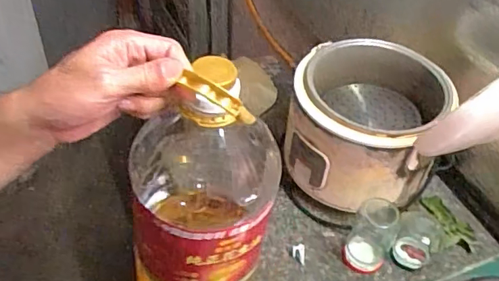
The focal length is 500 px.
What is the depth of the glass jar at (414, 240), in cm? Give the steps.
Edges: (424, 212), (408, 268)
True span ≈ 9.4 cm
Apparent span = √((424 - 408)² + (268 - 212)²) = 58 px
Depth = focal length · true span / apparent span = 500 · 9.4 / 58 = 81.0 cm
